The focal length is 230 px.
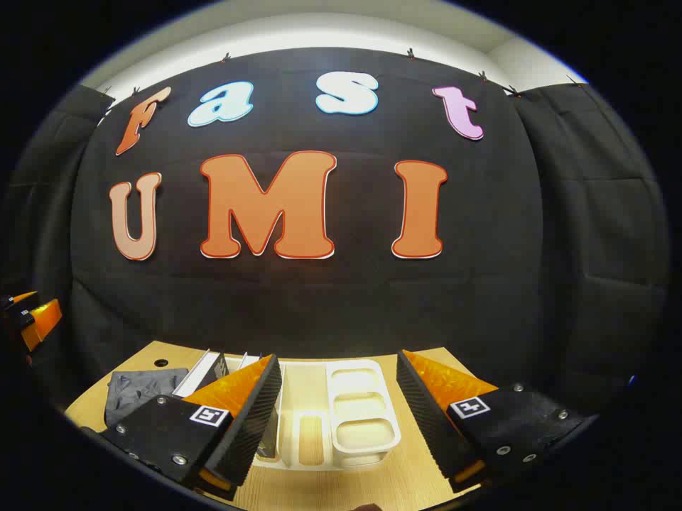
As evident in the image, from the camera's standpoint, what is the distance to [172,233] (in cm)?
50.5

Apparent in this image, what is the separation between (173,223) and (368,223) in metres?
0.53

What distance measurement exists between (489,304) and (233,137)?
0.98 meters

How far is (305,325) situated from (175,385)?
42.7 cm

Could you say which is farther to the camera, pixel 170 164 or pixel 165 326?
pixel 165 326

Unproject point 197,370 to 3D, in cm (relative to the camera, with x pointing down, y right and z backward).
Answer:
(19.6, -21.3, -24.9)

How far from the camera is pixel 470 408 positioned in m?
0.06

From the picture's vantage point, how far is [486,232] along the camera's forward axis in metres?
0.58

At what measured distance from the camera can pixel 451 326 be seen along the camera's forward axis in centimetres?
67.0

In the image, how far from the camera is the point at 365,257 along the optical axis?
0.57m

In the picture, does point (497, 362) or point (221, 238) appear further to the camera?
point (497, 362)

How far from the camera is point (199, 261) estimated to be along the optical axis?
1.773ft

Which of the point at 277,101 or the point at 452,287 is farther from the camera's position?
the point at 452,287

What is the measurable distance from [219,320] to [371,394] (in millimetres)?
521

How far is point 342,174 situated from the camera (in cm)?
50.7

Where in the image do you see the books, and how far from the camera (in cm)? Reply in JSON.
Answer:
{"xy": [207, 373], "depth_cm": 25.2}

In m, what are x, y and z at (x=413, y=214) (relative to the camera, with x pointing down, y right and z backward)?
(-0.118, 0.186, -0.551)

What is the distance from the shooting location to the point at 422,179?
0.53 m
